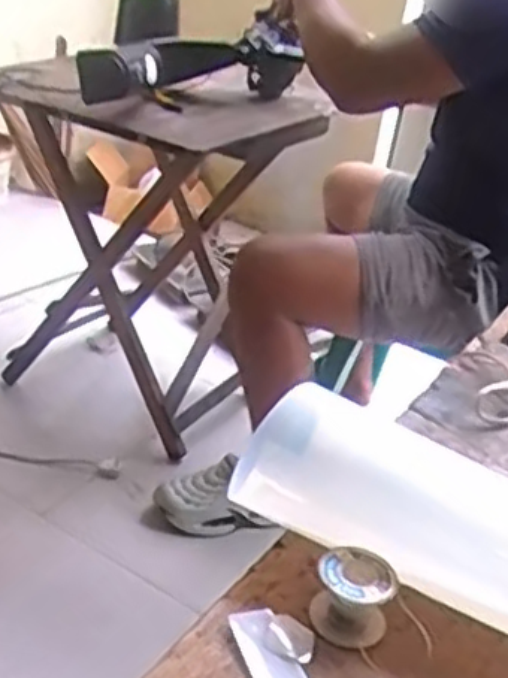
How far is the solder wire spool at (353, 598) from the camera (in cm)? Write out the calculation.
Edge pixels: (354, 546), (354, 650)
True span ≈ 6.7 cm
Apparent span = 650 - 546 = 104 px
Focal length ≈ 900 px
Depth = focal length * true span / apparent span = 900 * 6.7 / 104 = 58.0 cm
